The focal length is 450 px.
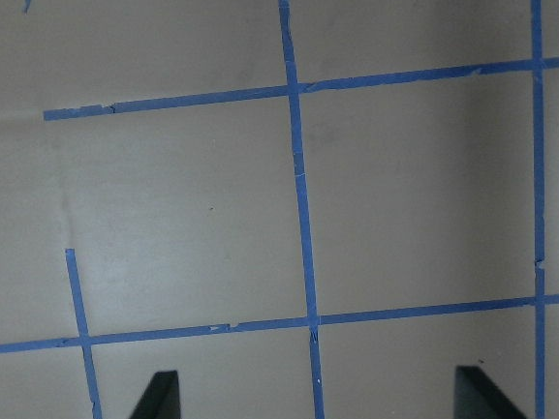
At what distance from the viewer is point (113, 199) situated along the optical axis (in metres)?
0.47

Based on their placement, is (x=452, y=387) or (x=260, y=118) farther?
(x=452, y=387)

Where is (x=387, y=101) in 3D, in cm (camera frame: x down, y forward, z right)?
(-10.7, 44.7, 10.6)

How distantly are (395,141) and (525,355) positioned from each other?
0.27 m

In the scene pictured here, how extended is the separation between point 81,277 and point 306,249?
0.24m

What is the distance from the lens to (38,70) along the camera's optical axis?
1.473 ft

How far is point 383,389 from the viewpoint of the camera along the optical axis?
19.17 inches

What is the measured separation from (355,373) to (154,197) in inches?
11.17

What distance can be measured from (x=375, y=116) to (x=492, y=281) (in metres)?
0.21

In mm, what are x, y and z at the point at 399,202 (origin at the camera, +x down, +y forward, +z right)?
(-7, 460, 122)

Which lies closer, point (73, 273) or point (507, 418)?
point (507, 418)

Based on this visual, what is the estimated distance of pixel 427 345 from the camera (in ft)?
1.57

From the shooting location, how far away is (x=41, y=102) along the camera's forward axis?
45.3 cm

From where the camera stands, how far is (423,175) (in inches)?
17.94

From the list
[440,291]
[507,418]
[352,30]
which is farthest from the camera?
[440,291]

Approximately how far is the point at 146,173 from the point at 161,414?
0.36 metres

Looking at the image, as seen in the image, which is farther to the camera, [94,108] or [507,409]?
[94,108]

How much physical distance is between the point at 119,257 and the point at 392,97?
32.4 cm

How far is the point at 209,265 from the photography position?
47.2 centimetres

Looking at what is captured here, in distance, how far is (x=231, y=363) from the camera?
486 mm

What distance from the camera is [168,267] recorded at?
473 mm

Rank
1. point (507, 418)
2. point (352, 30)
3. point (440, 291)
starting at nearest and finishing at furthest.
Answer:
1. point (507, 418)
2. point (352, 30)
3. point (440, 291)

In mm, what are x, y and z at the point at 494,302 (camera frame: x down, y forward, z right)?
(98, 472, 226)
